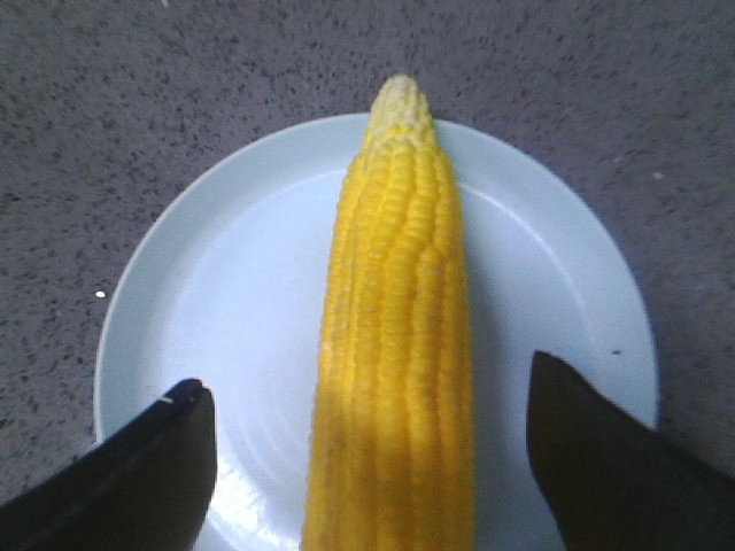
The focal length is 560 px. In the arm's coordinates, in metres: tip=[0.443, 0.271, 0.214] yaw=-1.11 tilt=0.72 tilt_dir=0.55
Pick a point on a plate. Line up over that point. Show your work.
Plate: at (215, 304)
Where the gripper would land: (389, 430)
Gap right in the picture ~ -0.065 m
Gap up in the picture ~ 0.049 m
Picture right, in the arm's axes = (cos(yaw), sin(yaw)) = (cos(-1.11), sin(-1.11)) = (0.445, -0.896)
Picture up, in the arm's axes = (-sin(yaw), cos(yaw)) = (0.896, 0.445)
Move = gap right * picture right + gap up * picture up = -0.065 * (0.445, -0.896) + 0.049 * (0.896, 0.445) = (0.015, 0.080) m
Target = tip + move = (0.443, 0.271) + (0.015, 0.080) = (0.458, 0.351) m
Length of the move = sqrt(0.015**2 + 0.080**2) = 0.081 m
Lined up to begin with (within 0.02 m)? 0.081 >= 0.02, so no
